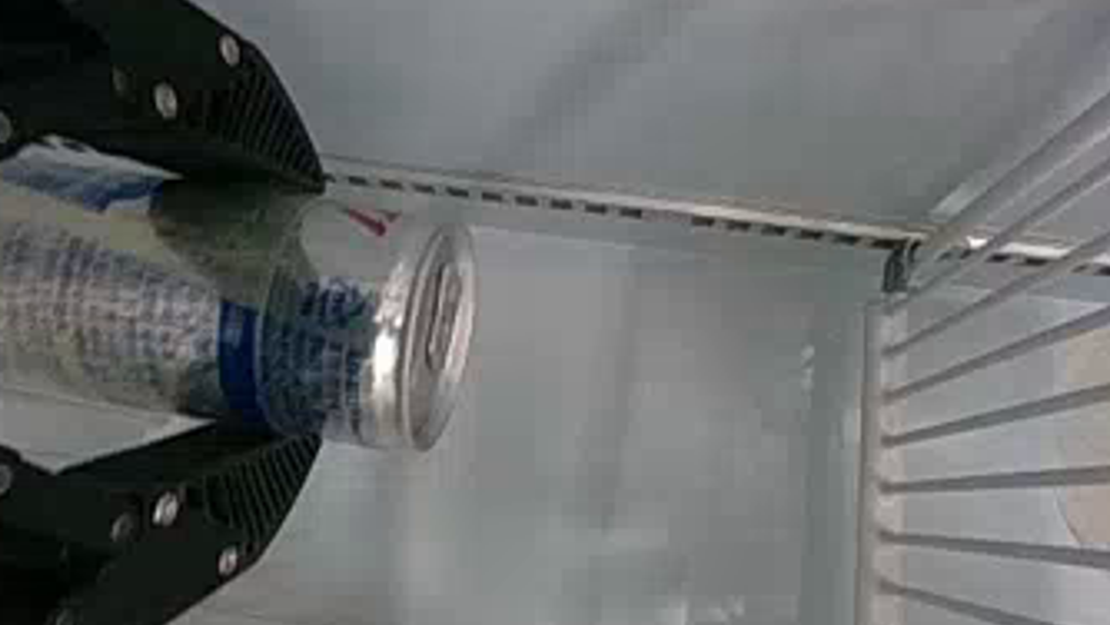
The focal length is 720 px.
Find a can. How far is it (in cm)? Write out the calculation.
Position in the image: (260, 307)
Edges: (190, 415), (228, 189)
Apparent size = √((228 − 190)² + (415 − 189)²) = 229 px
True size ≈ 4.8 cm
Distance from the camera = focal length × true size / apparent size = 720 × 4.8 / 229 = 15.1 cm
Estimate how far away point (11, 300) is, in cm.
14.4
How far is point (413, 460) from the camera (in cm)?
30.4
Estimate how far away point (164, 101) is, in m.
0.128
